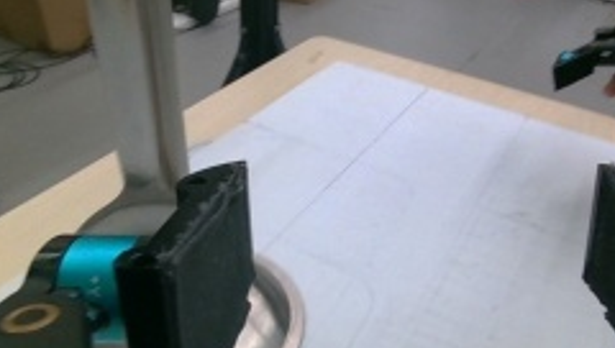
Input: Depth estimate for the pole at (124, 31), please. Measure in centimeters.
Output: It's about 25.5 centimeters away.
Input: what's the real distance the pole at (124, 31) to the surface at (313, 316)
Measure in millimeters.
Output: That's roughly 226 millimeters.
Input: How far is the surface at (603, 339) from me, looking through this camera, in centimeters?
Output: It's about 37.1 centimeters away.
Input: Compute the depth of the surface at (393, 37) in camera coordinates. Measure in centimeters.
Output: Roughly 255.6 centimeters from the viewpoint.
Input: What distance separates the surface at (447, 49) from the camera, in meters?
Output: Estimated at 2.458 meters.
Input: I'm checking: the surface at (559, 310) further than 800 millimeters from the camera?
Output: No.
